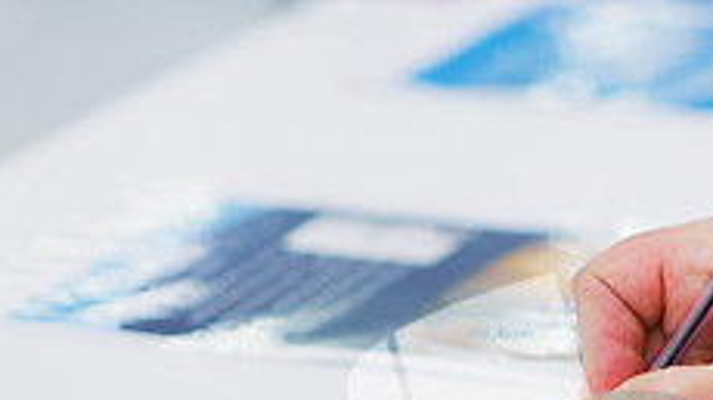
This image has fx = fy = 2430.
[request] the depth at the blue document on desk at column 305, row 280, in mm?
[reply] 943
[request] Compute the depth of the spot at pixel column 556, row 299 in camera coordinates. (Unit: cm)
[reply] 91
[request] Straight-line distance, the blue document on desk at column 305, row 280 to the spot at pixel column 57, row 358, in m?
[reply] 0.11
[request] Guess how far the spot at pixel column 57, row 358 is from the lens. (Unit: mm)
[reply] 882
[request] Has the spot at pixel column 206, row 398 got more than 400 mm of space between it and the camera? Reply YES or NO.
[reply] YES
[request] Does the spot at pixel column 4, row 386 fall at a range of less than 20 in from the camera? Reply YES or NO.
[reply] NO
